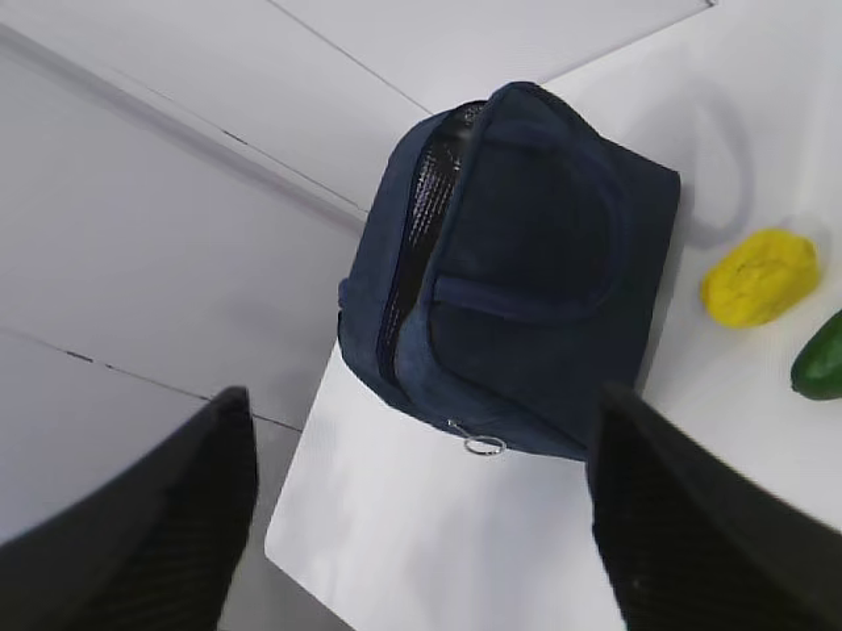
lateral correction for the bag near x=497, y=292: right
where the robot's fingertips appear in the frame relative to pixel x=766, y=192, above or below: below
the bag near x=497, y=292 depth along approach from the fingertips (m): 0.237
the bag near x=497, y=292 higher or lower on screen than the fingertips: higher
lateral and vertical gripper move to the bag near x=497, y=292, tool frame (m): right: 0.050, down: 0.081
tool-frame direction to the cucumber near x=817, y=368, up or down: down
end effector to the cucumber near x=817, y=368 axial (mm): 188
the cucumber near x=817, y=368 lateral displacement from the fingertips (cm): right: 21.3
